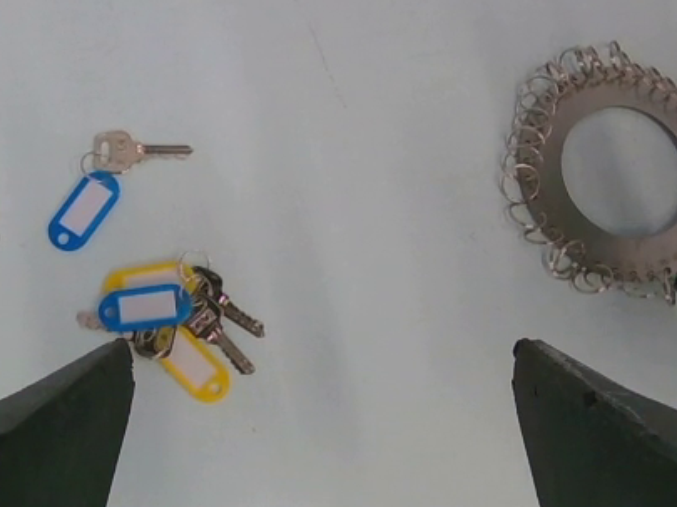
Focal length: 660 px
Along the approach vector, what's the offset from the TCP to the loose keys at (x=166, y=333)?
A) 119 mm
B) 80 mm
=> A) 119 mm
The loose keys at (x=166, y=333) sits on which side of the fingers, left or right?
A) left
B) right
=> A) left
